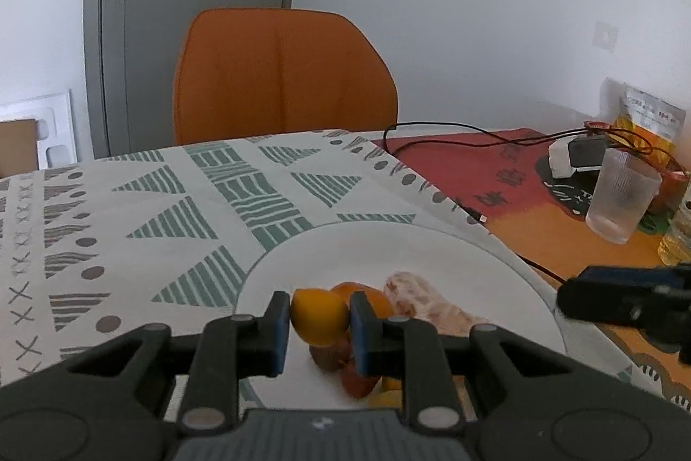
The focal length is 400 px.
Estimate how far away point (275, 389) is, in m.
0.18
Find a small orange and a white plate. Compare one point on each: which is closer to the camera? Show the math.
Small orange: pixel (318, 311), depth ~ 13.3 cm
White plate: pixel (327, 255), depth ~ 28.8 cm
Comparison: 13.3 < 28.8
Answer: small orange
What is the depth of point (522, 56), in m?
0.80
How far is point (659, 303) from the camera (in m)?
0.10
